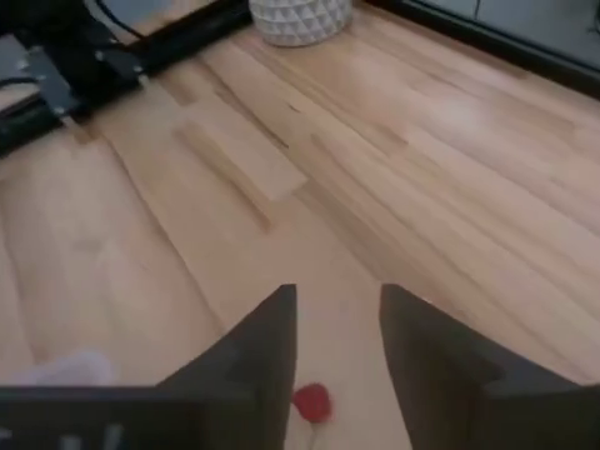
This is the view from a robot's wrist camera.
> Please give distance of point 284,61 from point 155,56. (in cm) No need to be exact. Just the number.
18
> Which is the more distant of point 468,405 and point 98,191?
point 98,191
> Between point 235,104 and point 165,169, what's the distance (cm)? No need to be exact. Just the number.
12
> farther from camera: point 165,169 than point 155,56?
no
